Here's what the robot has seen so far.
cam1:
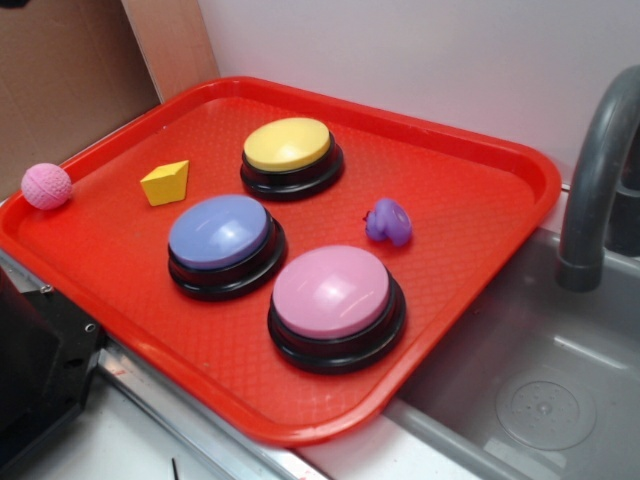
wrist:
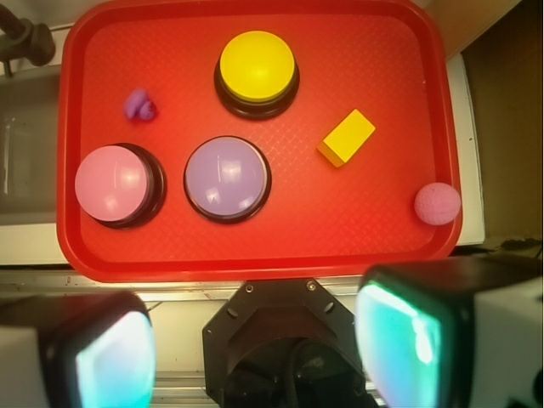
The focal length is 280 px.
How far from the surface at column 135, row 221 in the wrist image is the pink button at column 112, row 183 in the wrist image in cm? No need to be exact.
around 4 cm
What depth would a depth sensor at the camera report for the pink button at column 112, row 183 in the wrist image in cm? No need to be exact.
around 24 cm
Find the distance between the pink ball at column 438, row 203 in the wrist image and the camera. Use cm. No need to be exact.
around 25 cm
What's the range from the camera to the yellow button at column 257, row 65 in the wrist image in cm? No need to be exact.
around 25 cm
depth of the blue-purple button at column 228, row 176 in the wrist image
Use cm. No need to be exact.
around 25 cm
